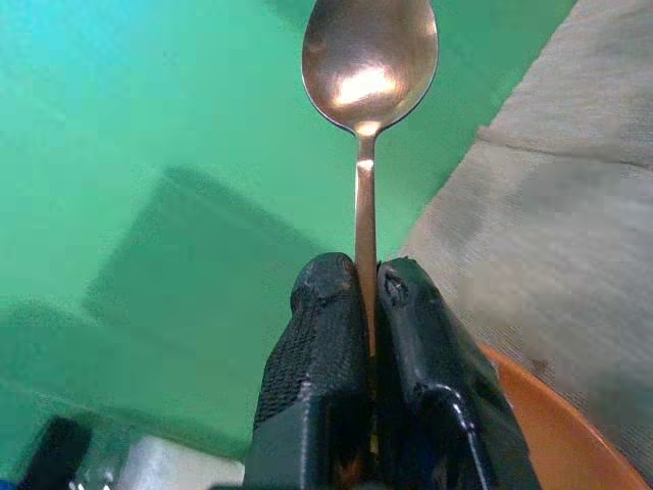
Please give distance of the spot at pixel (211, 162) from the spot at pixel (42, 181). Give it in m. Leave out the unit.
0.105
How far apart, point to point, are the spot at pixel (291, 247) and the spot at pixel (198, 228), in m? Leave out the unit.
0.069
How much distance lies between the spot at pixel (32, 25) and the spot at pixel (502, 418), point to point, in m? Leave out the unit.
0.304
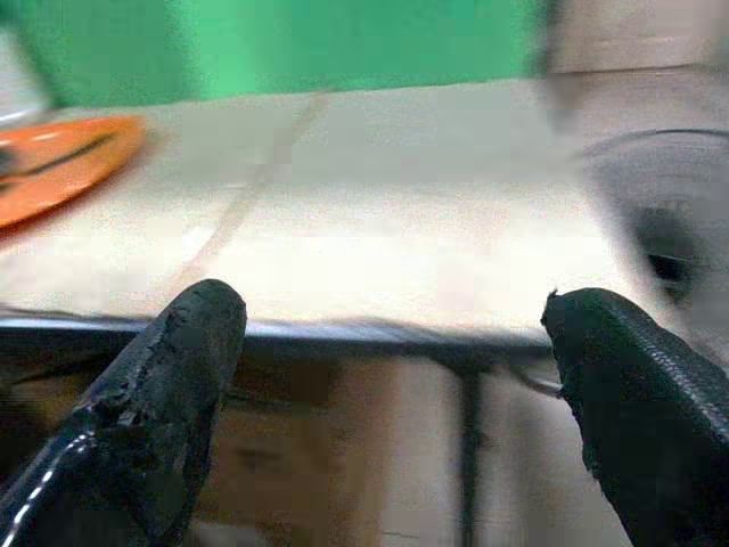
Please give distance of the spot at pixel (115, 213) from the spot at pixel (271, 189). Give it in m. Leave out the unit.
0.110
How far apart, point to point, are the spot at pixel (142, 279) and the spot at pixel (640, 351), in m? Leave out the unit.
0.241
How much distance lies between the spot at pixel (152, 443) and the spot at pixel (679, 454), point to point, in m? Leave out the unit.
0.071
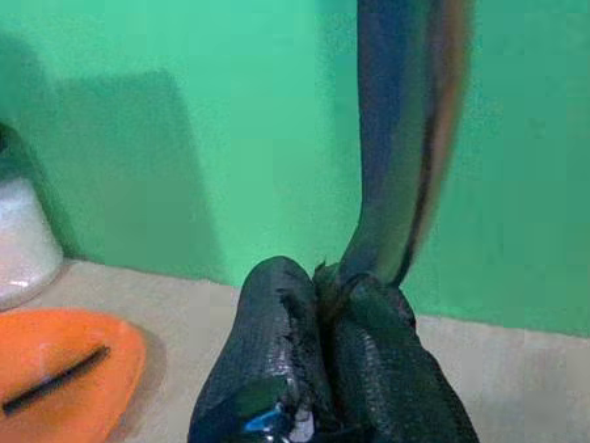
Please give distance of the spot at pixel (79, 429) from the spot at pixel (118, 341). Give it in m. Leave out the unit.
0.081
How far apart, point to point, are the spot at pixel (84, 309) and the spot at pixel (140, 36), in m? Leave out the unit.
0.227
How much distance lies between the spot at pixel (248, 25) and the spot at pixel (112, 425), point to point, in m? Leave out the unit.
0.263
